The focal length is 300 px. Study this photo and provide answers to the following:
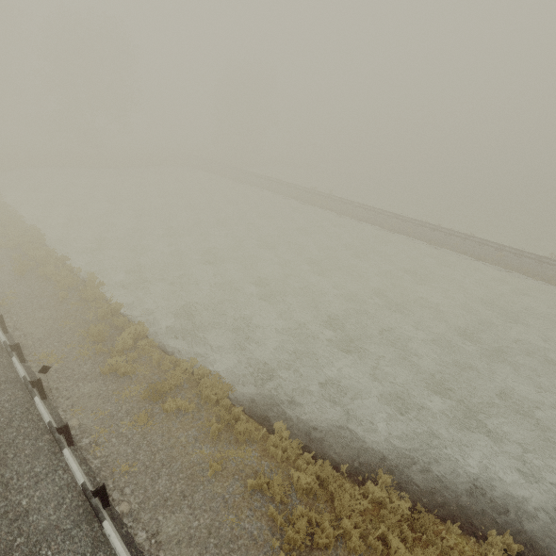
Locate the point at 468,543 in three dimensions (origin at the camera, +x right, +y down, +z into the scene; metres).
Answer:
(4.61, 6.41, 7.50)

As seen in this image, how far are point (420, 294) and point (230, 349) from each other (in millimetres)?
13490

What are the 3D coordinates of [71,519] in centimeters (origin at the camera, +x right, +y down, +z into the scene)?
(-442, 515, 644)

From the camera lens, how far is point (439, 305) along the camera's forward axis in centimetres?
1871

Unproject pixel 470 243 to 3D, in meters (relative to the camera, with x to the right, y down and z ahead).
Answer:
(17.38, -3.14, 27.55)

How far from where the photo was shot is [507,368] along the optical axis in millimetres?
14077

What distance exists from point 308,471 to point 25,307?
12.8 meters

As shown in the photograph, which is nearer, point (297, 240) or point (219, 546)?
point (219, 546)

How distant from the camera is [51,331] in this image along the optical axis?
11467 millimetres

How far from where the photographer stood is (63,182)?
31.3 metres

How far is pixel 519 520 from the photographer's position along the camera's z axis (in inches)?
323

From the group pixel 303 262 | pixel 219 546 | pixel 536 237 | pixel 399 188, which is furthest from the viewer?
pixel 399 188

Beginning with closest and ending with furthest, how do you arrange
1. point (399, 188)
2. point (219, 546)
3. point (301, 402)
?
point (219, 546)
point (301, 402)
point (399, 188)

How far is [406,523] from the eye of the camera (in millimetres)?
7279

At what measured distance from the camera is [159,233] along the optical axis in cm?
2293

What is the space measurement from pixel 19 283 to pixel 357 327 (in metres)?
16.4

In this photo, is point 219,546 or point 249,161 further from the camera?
point 249,161

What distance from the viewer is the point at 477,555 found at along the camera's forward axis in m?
7.22

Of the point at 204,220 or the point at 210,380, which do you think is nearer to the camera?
the point at 210,380

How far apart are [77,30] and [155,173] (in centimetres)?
1792

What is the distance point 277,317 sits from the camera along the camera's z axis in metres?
15.3
